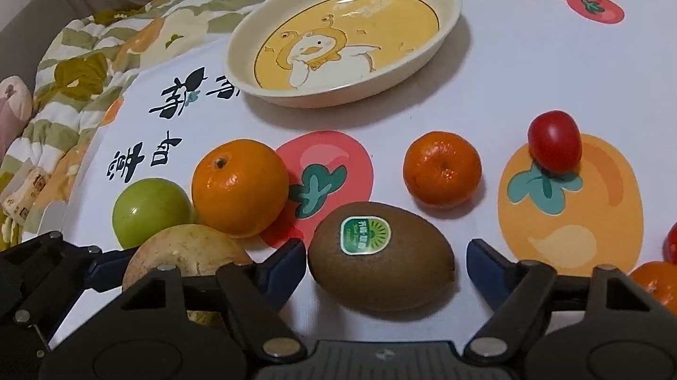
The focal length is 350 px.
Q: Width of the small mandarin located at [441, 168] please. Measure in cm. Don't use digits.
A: Four centimetres
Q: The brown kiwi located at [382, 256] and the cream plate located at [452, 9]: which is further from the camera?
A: The cream plate
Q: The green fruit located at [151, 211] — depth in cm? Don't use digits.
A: Seventeen centimetres
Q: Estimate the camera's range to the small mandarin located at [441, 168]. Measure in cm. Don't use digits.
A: Sixteen centimetres
